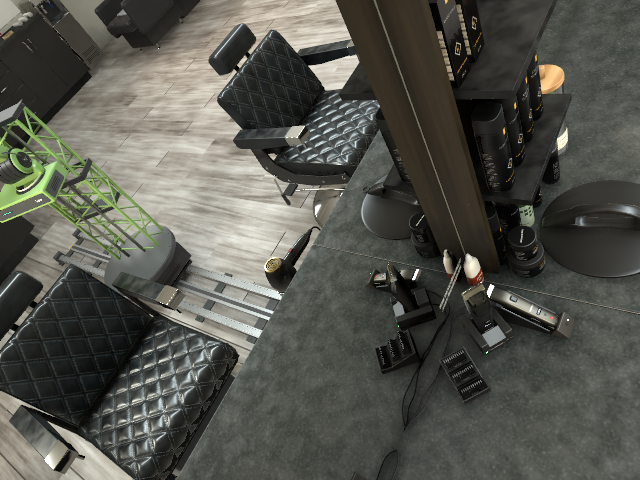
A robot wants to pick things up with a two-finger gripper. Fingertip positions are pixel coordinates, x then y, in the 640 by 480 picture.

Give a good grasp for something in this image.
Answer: [[446, 379], [476, 360]]

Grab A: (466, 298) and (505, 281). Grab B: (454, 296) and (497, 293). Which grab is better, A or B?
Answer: B

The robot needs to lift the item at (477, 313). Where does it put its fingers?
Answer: [[459, 304], [488, 286]]

